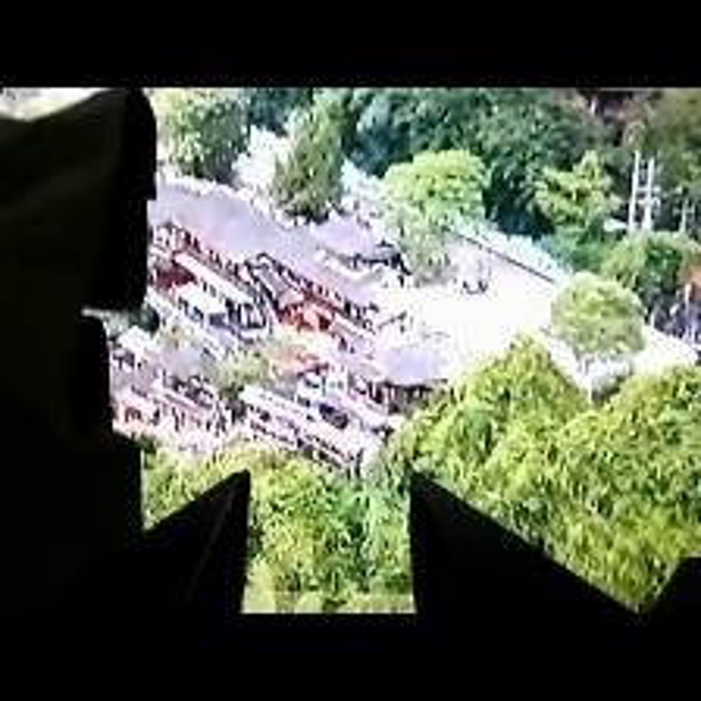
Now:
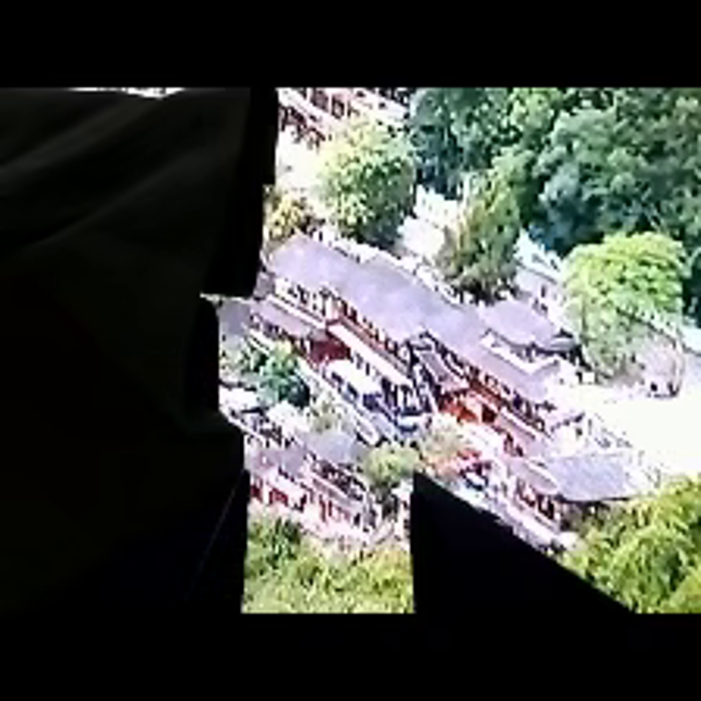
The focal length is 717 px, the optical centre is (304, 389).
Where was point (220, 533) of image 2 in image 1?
on the gripper
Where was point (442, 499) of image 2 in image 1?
on the gripper
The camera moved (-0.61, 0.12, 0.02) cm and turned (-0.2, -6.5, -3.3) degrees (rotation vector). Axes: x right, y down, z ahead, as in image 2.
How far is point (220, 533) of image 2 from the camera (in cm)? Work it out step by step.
Same point in image 1: it moves with the camera, so can't triangulate
Estimated depth ≈ 13.2 cm
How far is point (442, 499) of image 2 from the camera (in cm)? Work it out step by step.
Same point in image 1: it moves with the camera, so can't triangulate
Estimated depth ≈ 14.9 cm
